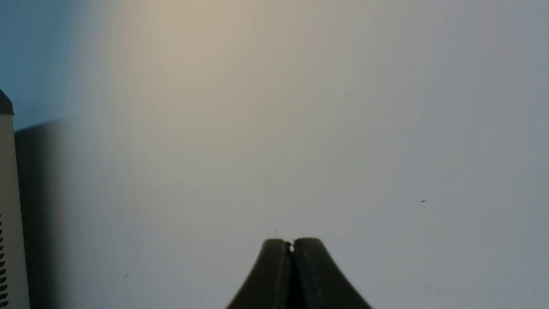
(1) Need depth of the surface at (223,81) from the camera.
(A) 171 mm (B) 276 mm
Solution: B
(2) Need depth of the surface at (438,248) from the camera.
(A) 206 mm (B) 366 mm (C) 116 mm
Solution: A
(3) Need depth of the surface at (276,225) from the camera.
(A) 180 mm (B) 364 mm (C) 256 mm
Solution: C
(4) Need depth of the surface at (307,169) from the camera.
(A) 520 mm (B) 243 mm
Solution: B
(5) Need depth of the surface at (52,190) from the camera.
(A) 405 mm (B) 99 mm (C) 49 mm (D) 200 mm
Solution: A
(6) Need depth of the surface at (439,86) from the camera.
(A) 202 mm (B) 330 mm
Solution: A
